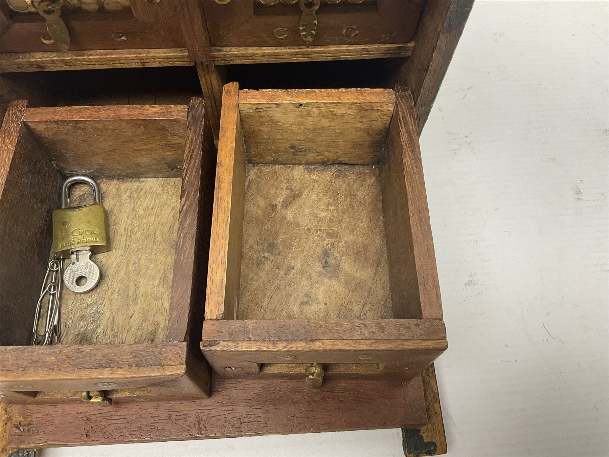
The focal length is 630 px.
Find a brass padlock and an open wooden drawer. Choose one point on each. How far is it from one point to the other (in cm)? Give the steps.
Brass padlock: at (80, 223), depth ≈ 33.8 cm
Open wooden drawer: at (320, 236), depth ≈ 34.7 cm
Offset across the image ≈ 12.9 cm
Depth offset = 34.7 - 33.8 = 0.9 cm
Total distance = √(offset across the image² + depth offset²) = √(12.9² + 0.9²) = 12.9 cm
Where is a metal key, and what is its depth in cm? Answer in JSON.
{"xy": [81, 271], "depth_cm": 33.7}
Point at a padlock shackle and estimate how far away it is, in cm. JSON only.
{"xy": [83, 181], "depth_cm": 35.8}
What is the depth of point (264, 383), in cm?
33.1
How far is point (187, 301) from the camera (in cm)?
28.1
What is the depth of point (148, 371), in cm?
26.9
